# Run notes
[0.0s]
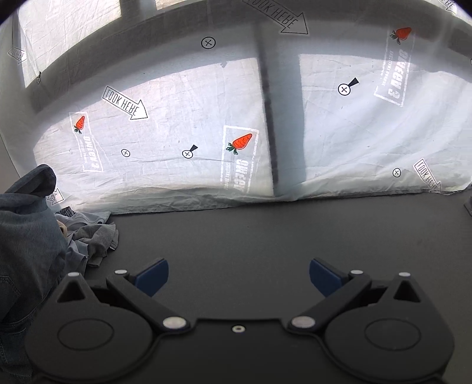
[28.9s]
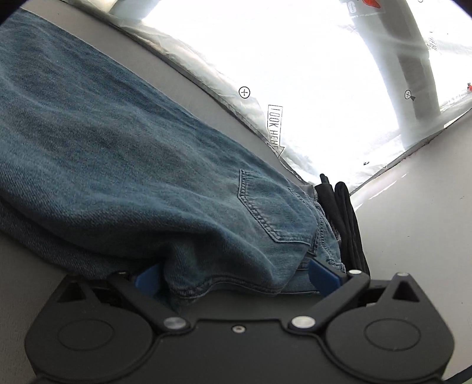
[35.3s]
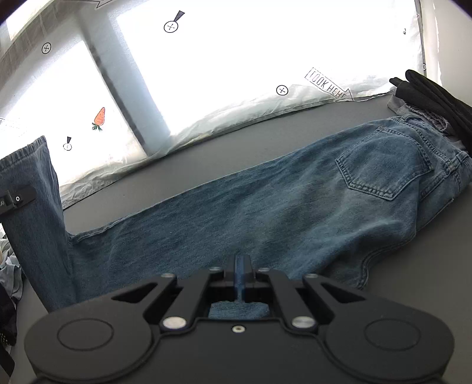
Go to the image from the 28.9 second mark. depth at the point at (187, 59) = 368 millimeters
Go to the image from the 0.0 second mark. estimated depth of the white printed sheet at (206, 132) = 491 millimeters
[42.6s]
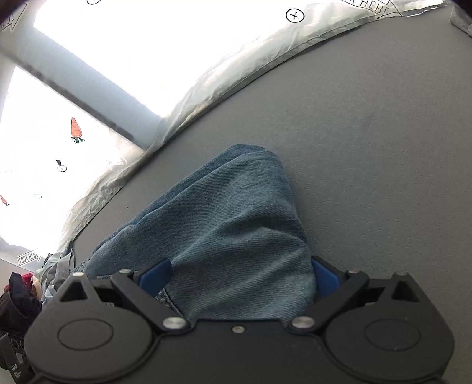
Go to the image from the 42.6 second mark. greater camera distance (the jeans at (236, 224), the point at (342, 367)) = The jeans at (236, 224)
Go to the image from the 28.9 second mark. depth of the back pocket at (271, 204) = 268 millimeters
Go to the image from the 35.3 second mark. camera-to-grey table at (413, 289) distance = 173 millimeters
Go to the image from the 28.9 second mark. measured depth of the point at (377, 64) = 368 millimeters
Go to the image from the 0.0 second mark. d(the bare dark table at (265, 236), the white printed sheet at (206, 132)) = 272 millimeters
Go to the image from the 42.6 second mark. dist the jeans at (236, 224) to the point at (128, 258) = 119 millimeters
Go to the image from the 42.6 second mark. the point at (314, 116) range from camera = 205 millimeters
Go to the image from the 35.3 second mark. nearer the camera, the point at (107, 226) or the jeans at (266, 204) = The jeans at (266, 204)
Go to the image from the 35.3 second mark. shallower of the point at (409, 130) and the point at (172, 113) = The point at (409, 130)
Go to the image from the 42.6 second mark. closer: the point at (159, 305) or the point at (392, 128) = The point at (159, 305)
